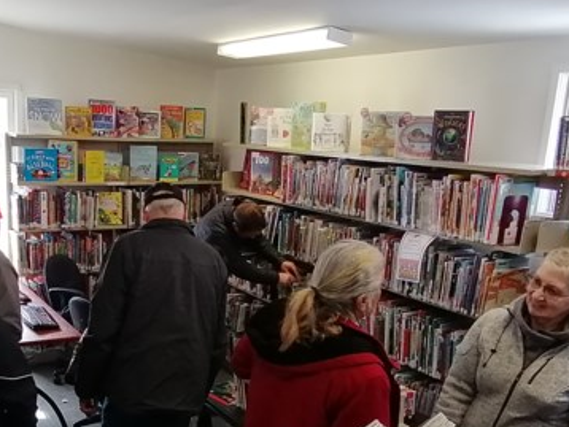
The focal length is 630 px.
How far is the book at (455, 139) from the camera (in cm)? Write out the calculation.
Edge pixels: (452, 109), (452, 162)
Physical span ≈ 26.5 cm
Span in pixels = 162 - 109 = 53 px
Depth = focal length × physical span / span in pixels = 630 × 26.5 / 53 = 315.0 cm
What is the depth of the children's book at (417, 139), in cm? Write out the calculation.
Edge pixels: (414, 114), (414, 159)
Physical span ≈ 24.2 cm
Span in pixels = 159 - 114 = 45 px
Depth = focal length × physical span / span in pixels = 630 × 24.2 / 45 = 338.8 cm
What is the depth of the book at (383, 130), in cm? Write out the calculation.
Edge pixels: (359, 113), (408, 113)
Physical span ≈ 27.9 cm
Span in pixels = 408 - 359 = 49 px
Depth = focal length × physical span / span in pixels = 630 × 27.9 / 49 = 358.7 cm
